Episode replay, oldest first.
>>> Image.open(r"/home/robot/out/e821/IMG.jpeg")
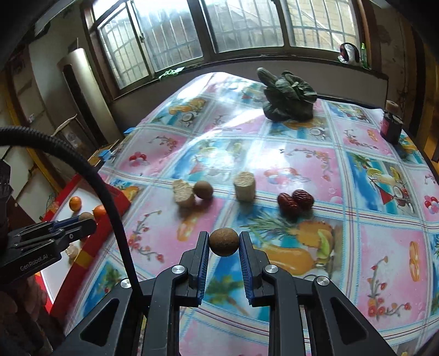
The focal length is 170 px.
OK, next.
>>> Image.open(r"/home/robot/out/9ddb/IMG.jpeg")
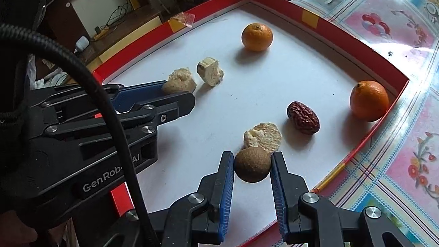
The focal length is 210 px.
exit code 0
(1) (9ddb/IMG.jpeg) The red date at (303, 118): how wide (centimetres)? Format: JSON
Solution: {"estimate_cm": 1.9}
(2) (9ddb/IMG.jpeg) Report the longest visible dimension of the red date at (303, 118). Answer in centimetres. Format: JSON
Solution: {"estimate_cm": 3.0}
